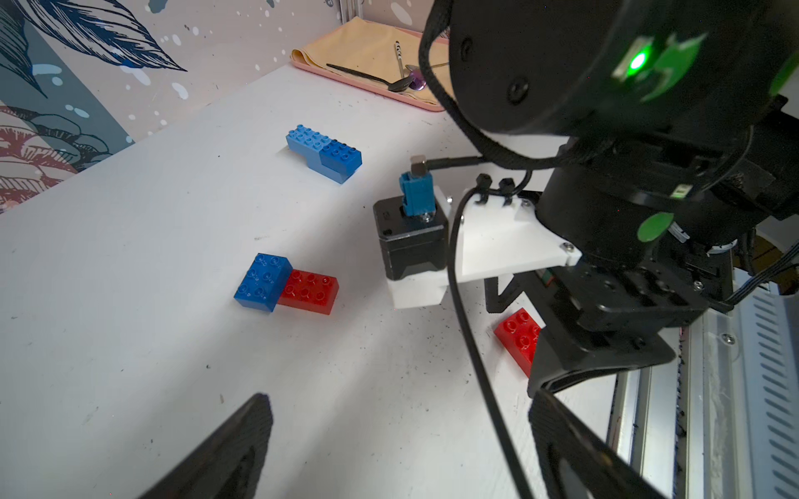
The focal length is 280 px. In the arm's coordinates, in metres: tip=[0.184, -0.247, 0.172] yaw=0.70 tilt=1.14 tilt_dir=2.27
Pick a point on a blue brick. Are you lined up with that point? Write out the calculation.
Blue brick: pixel (261, 280)
Going straight down, the gripper lands at: (397, 447)
Offset right in the picture ≈ -0.130 m
Offset up in the picture ≈ 0.123 m
Picture right, in the arm's axes = (cos(yaw), sin(yaw)) = (cos(0.70), sin(0.70)) = (0.765, 0.644)
Picture up, in the arm's axes = (-sin(yaw), cos(yaw)) = (-0.644, 0.765)
Move = offset right × picture right + offset up × picture up = -0.130 × (0.765, 0.644) + 0.123 × (-0.644, 0.765) = (-0.179, 0.010) m
New position = tip + move = (0.184, -0.247) + (-0.179, 0.010) = (0.005, -0.237) m
Length of the move = √((-0.179)² + 0.010²) = 0.179 m
Lined up (within 0.02 m)? 0.179 ≥ 0.02, so no
